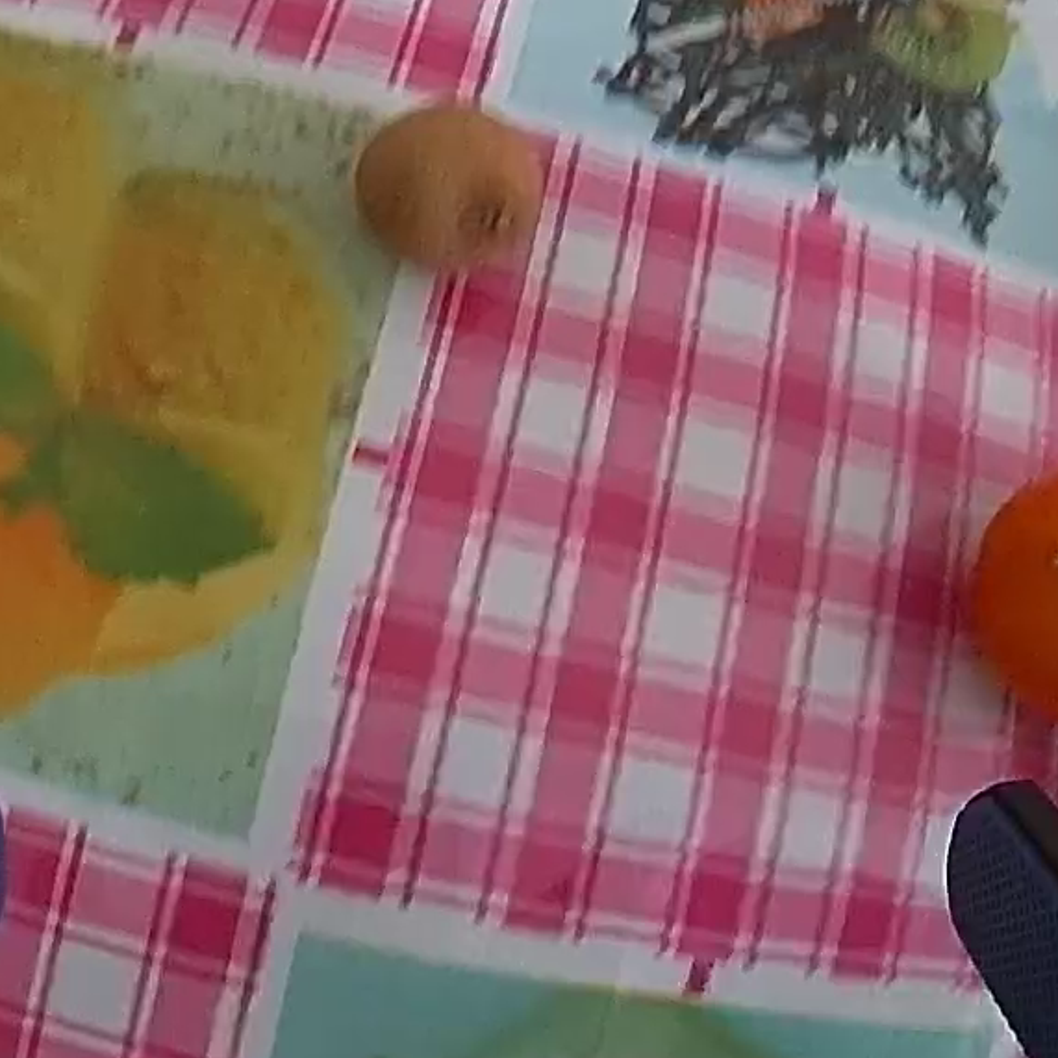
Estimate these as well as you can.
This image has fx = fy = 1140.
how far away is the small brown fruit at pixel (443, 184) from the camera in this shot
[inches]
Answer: 6 inches
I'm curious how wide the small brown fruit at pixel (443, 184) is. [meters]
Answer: 0.03 meters
